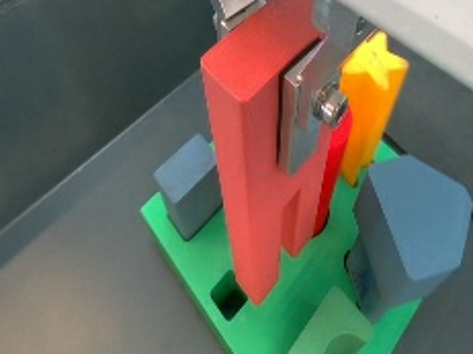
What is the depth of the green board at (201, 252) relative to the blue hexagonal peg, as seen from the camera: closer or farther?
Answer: farther
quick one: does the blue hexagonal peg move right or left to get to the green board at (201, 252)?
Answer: left
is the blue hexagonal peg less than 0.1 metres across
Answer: Yes
